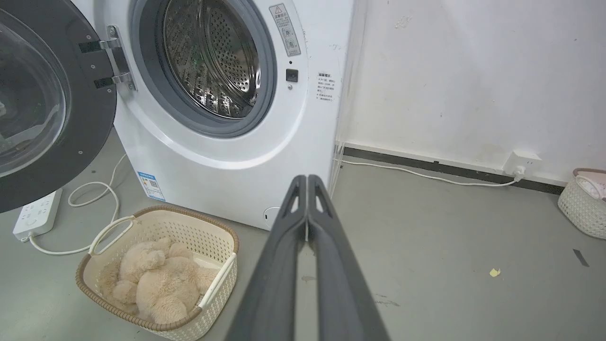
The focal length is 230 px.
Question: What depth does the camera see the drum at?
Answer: Approx. 70.9 centimetres

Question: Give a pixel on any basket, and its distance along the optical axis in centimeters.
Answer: (x=142, y=214), 57.1 centimetres

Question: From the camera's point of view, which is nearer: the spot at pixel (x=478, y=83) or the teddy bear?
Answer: The teddy bear

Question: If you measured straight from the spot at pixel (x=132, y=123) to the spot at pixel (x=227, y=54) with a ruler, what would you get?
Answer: Approx. 35.5 centimetres

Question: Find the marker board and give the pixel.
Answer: No marker board in view

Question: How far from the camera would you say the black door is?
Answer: Approx. 49.8 centimetres

